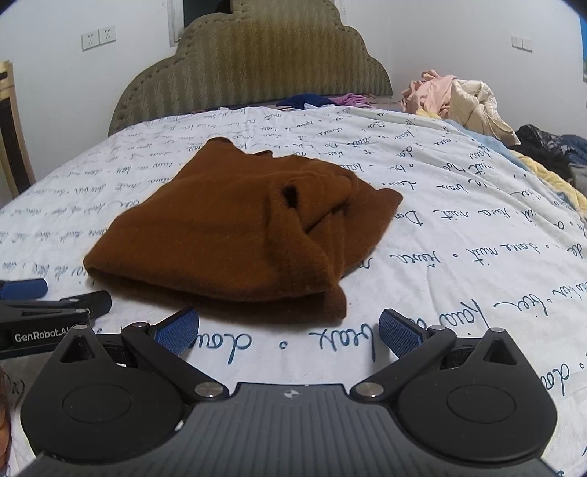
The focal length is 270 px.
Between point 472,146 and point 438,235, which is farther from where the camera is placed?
point 472,146

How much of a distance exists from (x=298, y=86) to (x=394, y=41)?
46.99 inches

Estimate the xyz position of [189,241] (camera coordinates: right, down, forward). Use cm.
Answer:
(-6.9, -0.2, 17.6)

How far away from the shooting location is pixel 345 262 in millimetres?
184

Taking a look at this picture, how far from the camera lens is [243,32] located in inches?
44.12

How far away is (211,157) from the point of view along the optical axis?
34.8cm

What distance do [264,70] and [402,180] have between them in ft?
4.552

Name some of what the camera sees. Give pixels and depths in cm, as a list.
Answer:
- brown garment [228,228]: 18.8 cm
- white bedsheet [458,239]: 21.8 cm

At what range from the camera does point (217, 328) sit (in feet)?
0.514

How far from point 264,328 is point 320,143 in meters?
0.401

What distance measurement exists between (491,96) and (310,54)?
1178 millimetres

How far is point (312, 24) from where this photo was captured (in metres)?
1.312

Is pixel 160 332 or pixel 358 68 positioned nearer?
pixel 160 332

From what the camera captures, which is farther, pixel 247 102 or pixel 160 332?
pixel 247 102

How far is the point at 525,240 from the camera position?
20.2cm

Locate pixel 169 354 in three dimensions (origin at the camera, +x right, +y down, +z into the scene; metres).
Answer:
(-0.035, 0.032, 0.069)

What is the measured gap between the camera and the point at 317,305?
0.151 meters

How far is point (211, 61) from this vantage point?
3.676 ft
